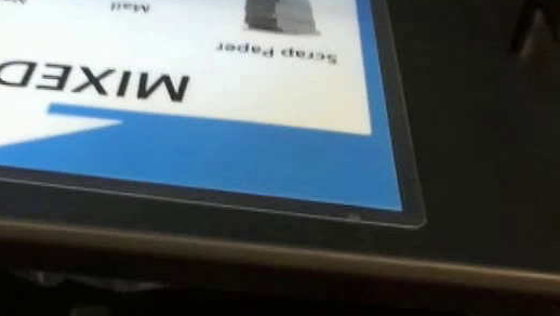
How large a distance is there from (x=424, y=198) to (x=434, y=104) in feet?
0.179

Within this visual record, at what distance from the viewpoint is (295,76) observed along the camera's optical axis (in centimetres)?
29.9

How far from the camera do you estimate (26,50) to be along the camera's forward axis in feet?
0.964

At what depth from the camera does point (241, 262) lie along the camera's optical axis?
0.228 meters

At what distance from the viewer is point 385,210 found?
244 millimetres

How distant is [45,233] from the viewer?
0.731 ft

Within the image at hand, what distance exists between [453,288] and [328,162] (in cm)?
5.6

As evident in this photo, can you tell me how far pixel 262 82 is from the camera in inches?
11.52

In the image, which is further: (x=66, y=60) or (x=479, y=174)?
(x=66, y=60)

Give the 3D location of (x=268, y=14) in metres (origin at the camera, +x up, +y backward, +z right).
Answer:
(0.059, -0.337, -0.006)

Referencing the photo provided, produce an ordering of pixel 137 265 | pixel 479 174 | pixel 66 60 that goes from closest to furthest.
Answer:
1. pixel 137 265
2. pixel 479 174
3. pixel 66 60

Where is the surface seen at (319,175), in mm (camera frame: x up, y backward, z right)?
(-6, -254, 12)

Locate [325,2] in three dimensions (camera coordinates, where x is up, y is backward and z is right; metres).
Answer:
(0.066, -0.351, 0.019)

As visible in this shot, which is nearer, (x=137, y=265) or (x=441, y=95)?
(x=137, y=265)

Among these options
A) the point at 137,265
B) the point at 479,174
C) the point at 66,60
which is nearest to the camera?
the point at 137,265

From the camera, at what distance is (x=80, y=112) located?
26.6 cm

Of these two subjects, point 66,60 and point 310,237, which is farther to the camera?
point 66,60

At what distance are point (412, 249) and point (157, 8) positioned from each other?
16.0 cm

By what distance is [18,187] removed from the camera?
232mm

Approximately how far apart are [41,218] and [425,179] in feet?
0.394

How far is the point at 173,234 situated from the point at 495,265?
0.300ft

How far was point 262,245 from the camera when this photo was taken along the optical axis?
0.227 meters
